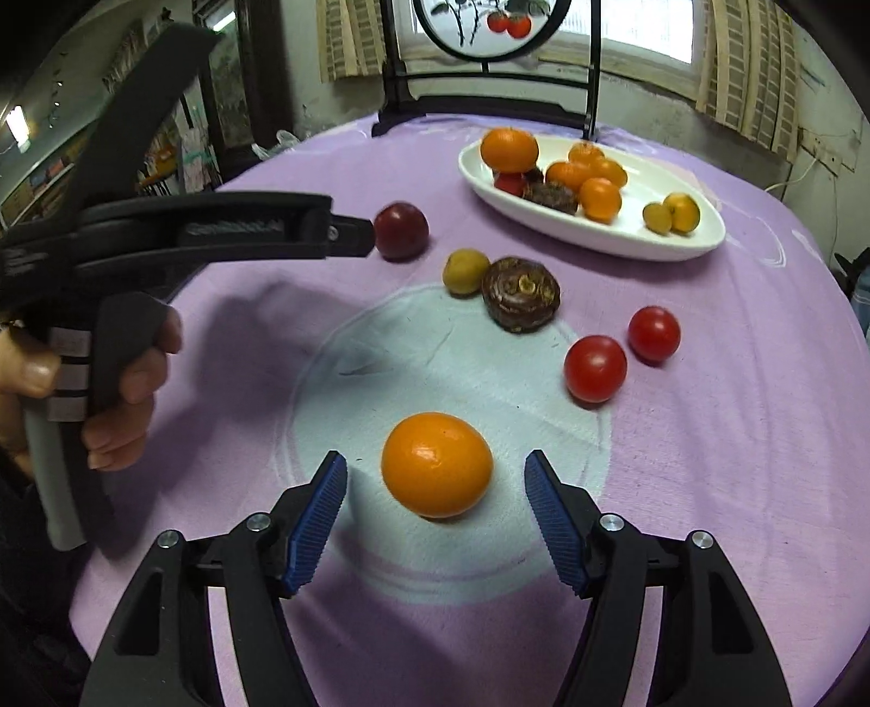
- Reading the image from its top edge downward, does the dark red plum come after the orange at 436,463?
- No
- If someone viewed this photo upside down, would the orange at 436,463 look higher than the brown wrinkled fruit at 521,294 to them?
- Yes
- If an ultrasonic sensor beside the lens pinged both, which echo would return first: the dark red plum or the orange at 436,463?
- The orange
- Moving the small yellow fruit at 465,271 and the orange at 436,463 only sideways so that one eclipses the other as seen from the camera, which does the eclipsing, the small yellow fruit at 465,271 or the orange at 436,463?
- The orange
